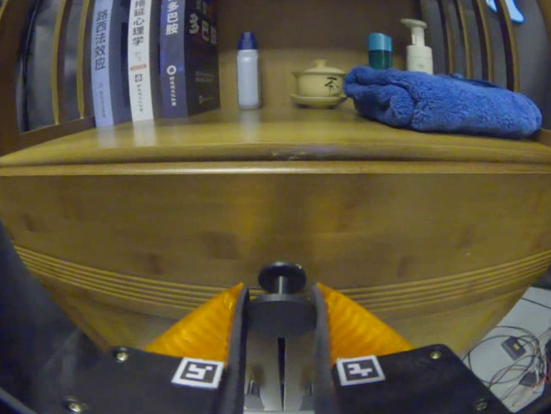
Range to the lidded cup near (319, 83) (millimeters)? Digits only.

331

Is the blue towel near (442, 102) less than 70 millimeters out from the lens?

no

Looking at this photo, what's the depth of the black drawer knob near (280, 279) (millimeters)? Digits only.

142

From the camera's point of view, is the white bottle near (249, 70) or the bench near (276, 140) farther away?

white bottle

